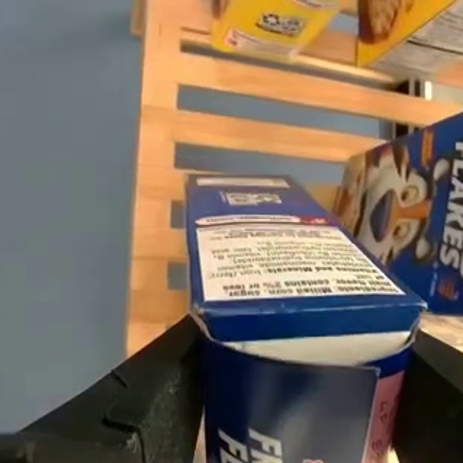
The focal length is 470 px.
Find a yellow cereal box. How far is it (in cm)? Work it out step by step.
Position in the image: (266, 28)
Opposite edges: (212, 29), (322, 29)
Apparent size = 322 - 212 = 110 px
True size ≈ 4.9 cm
Depth = focal length × true size / apparent size = 470 × 4.9 / 110 = 20.9 cm
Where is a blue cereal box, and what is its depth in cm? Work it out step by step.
Position in the image: (305, 314)
Opposite edges: (205, 349), (408, 349)
Apparent size = 408 - 205 = 203 px
True size ≈ 3.5 cm
Depth = focal length × true size / apparent size = 470 × 3.5 / 203 = 8.1 cm
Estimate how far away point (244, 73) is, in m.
0.224
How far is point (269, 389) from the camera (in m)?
0.080
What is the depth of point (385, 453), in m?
0.091
